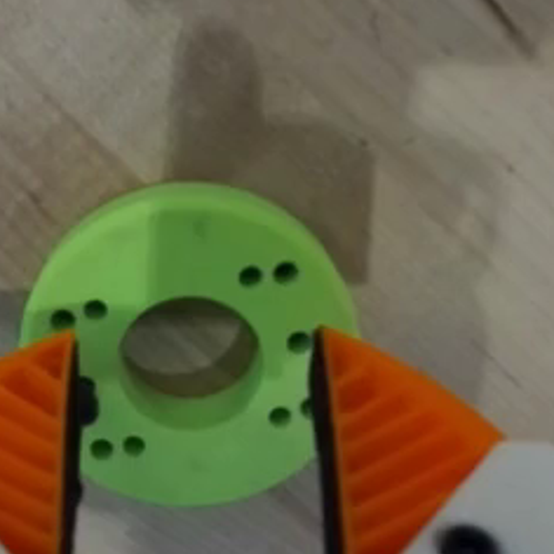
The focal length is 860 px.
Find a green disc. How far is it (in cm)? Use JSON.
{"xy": [186, 242], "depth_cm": 20.2}
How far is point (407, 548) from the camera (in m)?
0.14
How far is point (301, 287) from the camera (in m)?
0.20
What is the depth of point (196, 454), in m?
0.22
